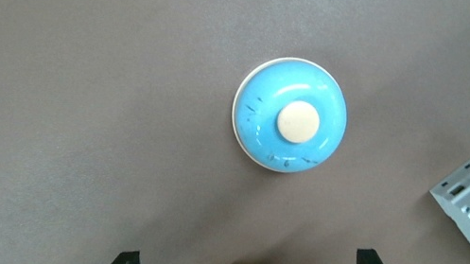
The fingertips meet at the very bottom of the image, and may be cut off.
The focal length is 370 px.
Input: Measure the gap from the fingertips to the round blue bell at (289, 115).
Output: 66 millimeters
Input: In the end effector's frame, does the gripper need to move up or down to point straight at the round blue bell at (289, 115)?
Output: up
